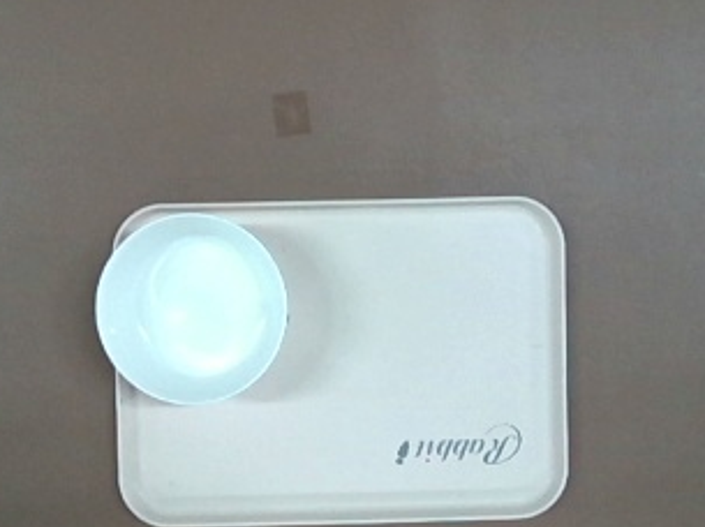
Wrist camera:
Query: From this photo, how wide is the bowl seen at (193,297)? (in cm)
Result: 12.1 centimetres.
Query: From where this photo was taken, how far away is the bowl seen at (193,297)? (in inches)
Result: 23.4 inches.
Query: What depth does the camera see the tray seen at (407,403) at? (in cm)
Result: 61.3 centimetres.
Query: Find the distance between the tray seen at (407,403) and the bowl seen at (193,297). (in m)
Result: 0.163 metres.
